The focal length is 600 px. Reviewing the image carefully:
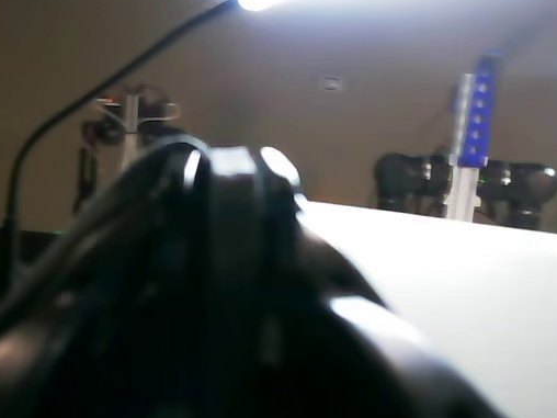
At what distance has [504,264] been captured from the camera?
599 millimetres

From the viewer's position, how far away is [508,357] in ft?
2.010

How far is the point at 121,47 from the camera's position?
3104 millimetres

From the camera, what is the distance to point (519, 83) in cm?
307.2

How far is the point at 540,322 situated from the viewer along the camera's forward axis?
60.4 cm

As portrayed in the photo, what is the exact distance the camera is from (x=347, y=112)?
3070mm

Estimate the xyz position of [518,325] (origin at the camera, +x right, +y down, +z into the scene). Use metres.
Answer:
(0.231, 0.114, 0.607)

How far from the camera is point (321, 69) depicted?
119.89 inches

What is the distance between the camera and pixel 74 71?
3.135 m

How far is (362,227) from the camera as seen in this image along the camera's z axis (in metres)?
0.608
